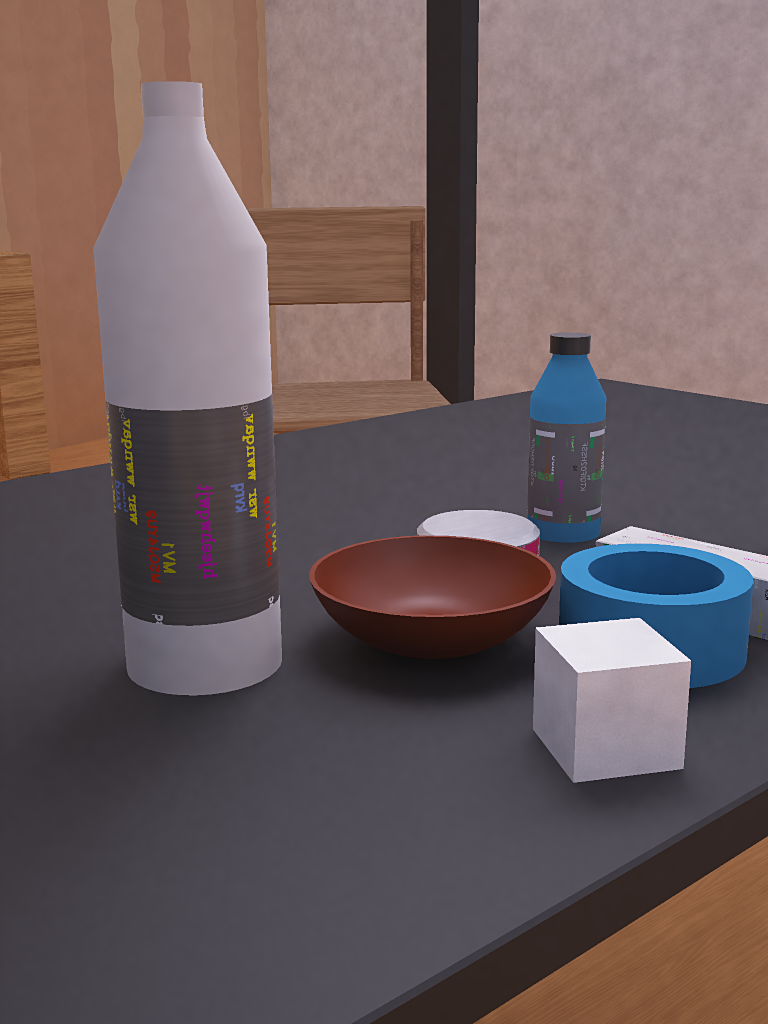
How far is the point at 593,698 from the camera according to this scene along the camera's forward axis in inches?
19.82

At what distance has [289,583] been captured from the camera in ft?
2.542

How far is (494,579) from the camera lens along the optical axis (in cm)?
71.4

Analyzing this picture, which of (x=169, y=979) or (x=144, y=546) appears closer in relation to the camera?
(x=169, y=979)

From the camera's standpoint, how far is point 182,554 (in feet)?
1.914

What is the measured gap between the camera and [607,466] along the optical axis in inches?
42.73

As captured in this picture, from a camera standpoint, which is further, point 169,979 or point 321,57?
point 321,57

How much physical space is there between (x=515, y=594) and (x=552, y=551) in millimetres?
149

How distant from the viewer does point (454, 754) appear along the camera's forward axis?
1.772 ft

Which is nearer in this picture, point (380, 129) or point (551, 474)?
point (551, 474)

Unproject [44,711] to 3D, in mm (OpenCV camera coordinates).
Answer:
(-177, 104, 589)

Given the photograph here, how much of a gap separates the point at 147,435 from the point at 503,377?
3.698 metres

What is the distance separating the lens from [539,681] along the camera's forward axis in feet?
1.802

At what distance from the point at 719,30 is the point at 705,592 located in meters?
3.313

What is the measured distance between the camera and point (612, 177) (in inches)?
147.86

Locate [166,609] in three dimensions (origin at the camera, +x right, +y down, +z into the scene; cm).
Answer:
(-11.4, 5.1, 59.3)

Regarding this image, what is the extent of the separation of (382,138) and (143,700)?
3.989 m

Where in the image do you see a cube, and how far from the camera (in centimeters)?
[610, 699], 50.6 centimeters
